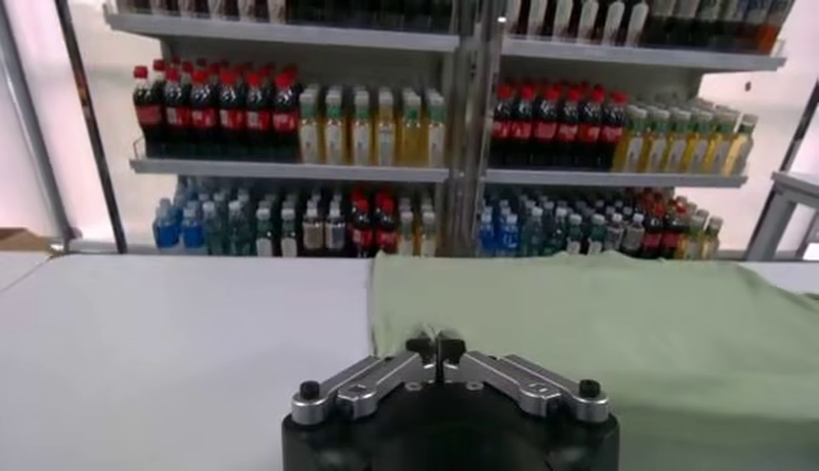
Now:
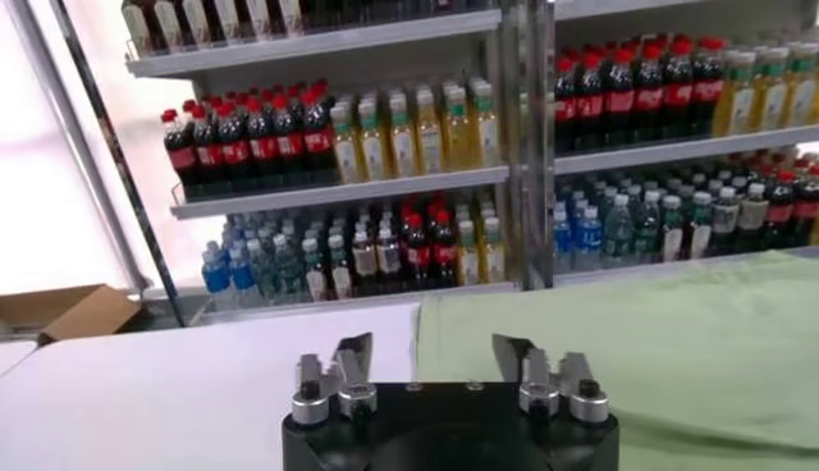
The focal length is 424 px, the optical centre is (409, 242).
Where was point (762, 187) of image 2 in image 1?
[642, 217]
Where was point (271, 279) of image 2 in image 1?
[222, 241]
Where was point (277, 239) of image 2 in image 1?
[232, 205]
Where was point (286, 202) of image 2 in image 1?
[245, 172]
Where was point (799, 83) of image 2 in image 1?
[675, 140]
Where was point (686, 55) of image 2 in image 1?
[599, 102]
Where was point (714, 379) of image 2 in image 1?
[556, 314]
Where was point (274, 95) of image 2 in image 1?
[245, 71]
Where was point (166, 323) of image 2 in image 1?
hidden
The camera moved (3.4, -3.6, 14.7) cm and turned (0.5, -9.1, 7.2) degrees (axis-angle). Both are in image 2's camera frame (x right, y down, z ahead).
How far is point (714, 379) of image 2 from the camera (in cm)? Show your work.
In image 1: (556, 314)
Lens distortion: small
Corrected for the turn = (556, 314) rotated by (-0.5, 9.1, -7.2) degrees = (646, 298)
Disparity in y = 298 - 379 = -81 px
Pixels from centre = 298 - 242 = 56 px
Depth = (focal length × move down - pixels from centre × move ahead) / disparity = (424 × (-3.6) - 56 × 14.7) / (-81) = (-1526.4 - 823.2) / (-81) = -2349.6 / (-81) = 29.0 cm
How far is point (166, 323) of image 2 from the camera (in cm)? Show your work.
In image 1: hidden, so can't triangulate
Estimated depth ≈ 186.6 cm
